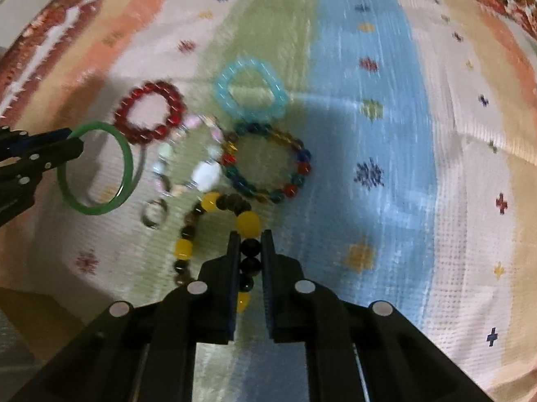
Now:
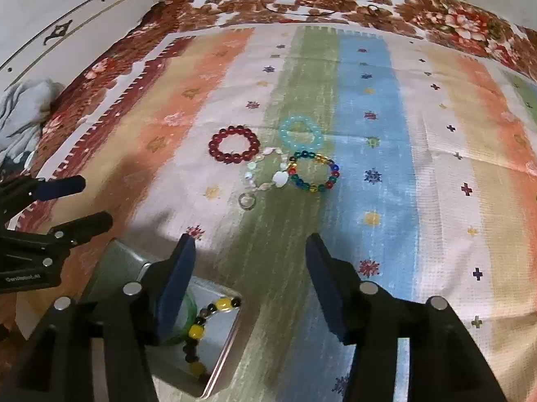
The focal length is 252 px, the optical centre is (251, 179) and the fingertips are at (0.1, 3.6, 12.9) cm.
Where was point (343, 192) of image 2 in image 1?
[315, 203]
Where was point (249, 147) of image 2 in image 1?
[167, 117]
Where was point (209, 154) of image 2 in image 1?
[113, 131]
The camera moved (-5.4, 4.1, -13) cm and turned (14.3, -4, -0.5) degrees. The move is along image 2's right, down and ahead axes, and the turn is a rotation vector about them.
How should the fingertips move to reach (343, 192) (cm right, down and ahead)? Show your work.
Same point in image 1: (315, 203)
Lens distortion: small
Without the rotation = (315, 203) rotated by (-14.3, 4, 0.5) degrees = (338, 271)
Parallax in y = 271 - 192 = 79 px
Pixels from centre = 271 - 179 = 92 px
Depth = (focal length * move down - pixels from centre * move ahead) / parallax = (252 * 4.1 - 92 * (-13)) / 79 = (1033.2 - (-1196)) / 79 = 2229.2 / 79 = 28.2 cm
Right of the camera: about 10.8 cm
Down from the camera: about 1.5 cm
Offset = (right, down, depth) - fingertips = (10.8, 1.5, 28.2) - (0.1, 3.6, 12.9) = (10.7, -2.1, 15.3) cm
Is that point where the fingertips would close? no
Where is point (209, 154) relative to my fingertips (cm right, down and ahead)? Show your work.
Same point in image 1: (113, 131)
Lens distortion: too large to triangulate
Depth: about 35.0 cm
Right of the camera = (x - centre x) * depth / focal length = (209 - 251) * 35.0 / 252 = -5.8 cm
Down from the camera = (y - centre y) * depth / focal length = (154 - 179) * 35.0 / 252 = -3.5 cm
Offset = (right, down, depth) - fingertips = (-5.8, -3.5, 35.0) - (0.1, 3.6, 12.9) = (-5.9, -7.1, 22.1) cm
Is that point where the fingertips would close? no
